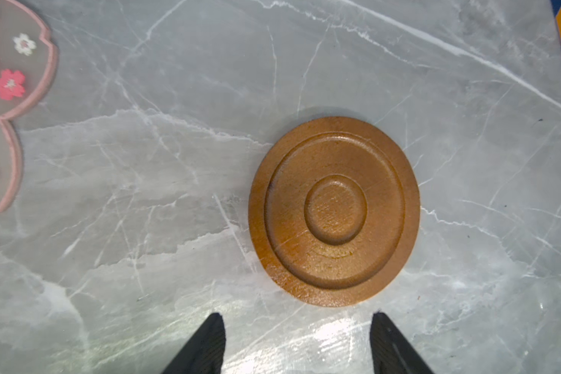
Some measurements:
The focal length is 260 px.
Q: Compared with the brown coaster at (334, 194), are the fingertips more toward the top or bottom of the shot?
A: Bottom
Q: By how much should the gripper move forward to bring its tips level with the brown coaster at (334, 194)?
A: 7.8 cm
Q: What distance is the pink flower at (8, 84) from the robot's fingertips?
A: 18.7 cm
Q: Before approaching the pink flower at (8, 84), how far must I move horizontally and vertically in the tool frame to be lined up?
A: Left by 15.3 cm, up by 6.8 cm
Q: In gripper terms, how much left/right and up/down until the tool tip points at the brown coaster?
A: Right by 2.6 cm, up by 0.7 cm
